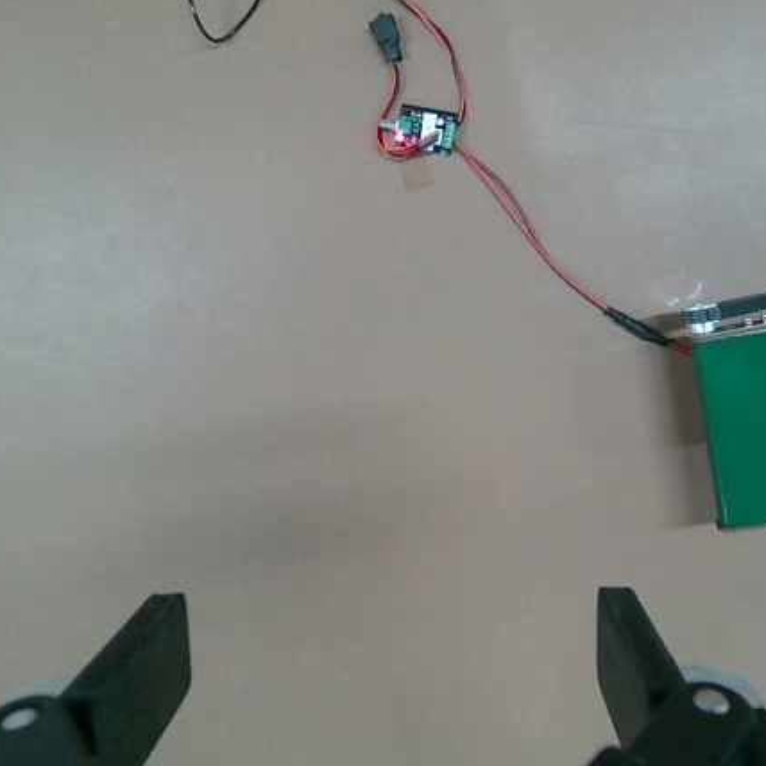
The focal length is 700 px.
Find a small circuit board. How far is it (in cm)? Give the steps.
Position in the image: (425, 126)
Endpoints: (398, 124), (454, 135)
Size in the image = √((454 - 398)² + (135 - 124)²) = 57 px
Physical size ≈ 4.8 cm
Depth = focal length · physical size / size in the image = 700 · 4.8 / 57 = 58.9 cm
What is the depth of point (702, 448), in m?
0.602
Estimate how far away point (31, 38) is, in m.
0.602
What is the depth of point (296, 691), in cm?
65.8
